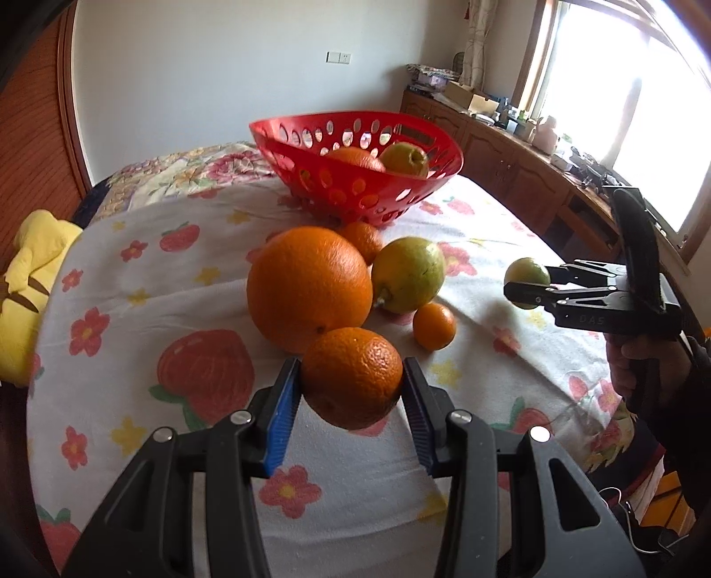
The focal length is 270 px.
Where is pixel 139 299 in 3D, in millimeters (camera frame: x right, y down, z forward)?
(-191, 4, 188)

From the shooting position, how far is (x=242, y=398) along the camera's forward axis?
159mm

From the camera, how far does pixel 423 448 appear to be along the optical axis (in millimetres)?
76

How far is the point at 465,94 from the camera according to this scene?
4.135ft

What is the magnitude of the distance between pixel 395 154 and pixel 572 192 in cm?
114.7

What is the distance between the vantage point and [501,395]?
0.185m

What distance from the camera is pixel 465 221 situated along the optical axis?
347mm

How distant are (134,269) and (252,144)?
1057mm

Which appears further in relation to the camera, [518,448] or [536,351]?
[536,351]

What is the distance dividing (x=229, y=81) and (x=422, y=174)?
6.012 feet

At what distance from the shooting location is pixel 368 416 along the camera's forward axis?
0.101 meters

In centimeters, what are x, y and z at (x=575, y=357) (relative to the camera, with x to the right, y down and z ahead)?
(24.0, 6.7, 21.7)

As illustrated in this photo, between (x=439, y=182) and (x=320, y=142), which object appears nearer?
(x=439, y=182)

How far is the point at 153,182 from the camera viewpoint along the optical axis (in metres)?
0.758

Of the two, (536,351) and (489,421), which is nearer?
(489,421)

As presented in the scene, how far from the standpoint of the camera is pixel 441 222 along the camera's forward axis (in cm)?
33.2

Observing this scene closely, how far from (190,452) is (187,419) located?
0.104 m
